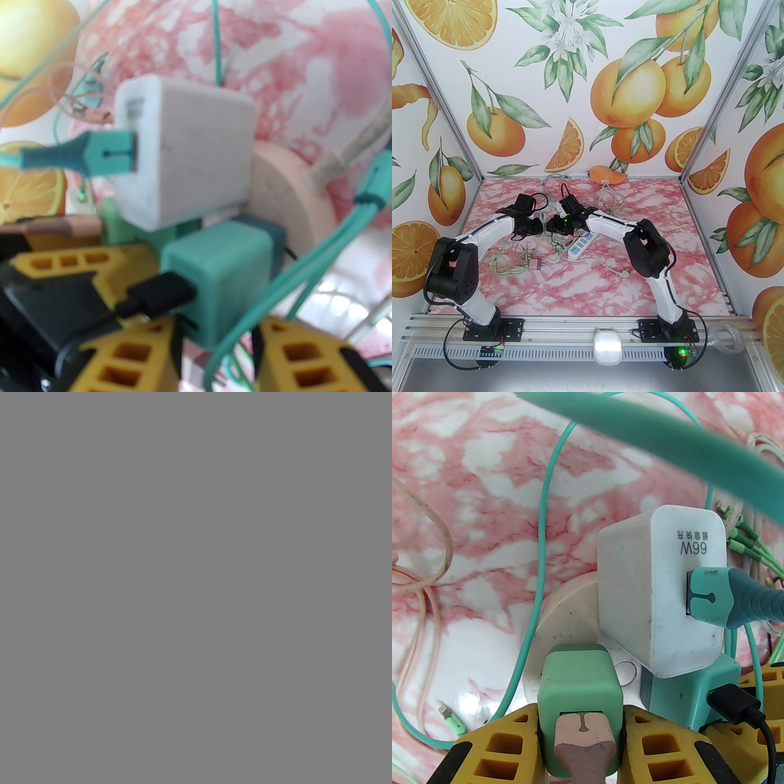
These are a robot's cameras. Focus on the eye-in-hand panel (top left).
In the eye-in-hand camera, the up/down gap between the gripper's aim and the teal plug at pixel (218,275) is 29mm up.
